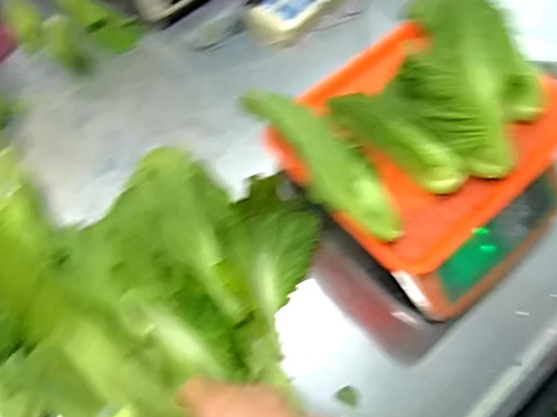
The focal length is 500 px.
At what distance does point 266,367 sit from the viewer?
54.0cm

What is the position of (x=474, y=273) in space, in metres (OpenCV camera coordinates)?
(0.218, 0.072, 0.564)

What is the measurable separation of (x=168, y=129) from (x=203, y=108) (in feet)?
0.188

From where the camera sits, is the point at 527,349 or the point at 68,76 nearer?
the point at 527,349

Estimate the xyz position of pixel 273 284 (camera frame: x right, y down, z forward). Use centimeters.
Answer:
(-0.6, 8.8, 58.5)

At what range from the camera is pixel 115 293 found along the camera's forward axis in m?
0.541

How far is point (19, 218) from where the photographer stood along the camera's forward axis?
0.618m

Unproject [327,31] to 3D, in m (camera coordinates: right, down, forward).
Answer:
(0.076, -0.274, 0.784)

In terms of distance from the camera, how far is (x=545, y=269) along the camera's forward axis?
1.995 feet

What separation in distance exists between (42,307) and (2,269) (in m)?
0.073

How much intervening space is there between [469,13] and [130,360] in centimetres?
50.7

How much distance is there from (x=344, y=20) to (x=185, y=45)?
0.249 meters

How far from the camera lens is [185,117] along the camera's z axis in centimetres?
70.9

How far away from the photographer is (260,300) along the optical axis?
22.46 inches

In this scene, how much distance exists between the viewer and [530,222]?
1.958 ft

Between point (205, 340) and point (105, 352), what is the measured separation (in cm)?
11.4

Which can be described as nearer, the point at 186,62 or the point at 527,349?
the point at 527,349

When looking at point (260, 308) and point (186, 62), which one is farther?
point (186, 62)

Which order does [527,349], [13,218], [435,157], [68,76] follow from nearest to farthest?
[435,157] → [527,349] → [13,218] → [68,76]

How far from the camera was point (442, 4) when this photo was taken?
1.826ft

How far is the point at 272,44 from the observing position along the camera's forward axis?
760 millimetres

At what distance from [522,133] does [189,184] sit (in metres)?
0.375

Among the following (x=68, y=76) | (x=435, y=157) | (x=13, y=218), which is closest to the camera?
(x=435, y=157)
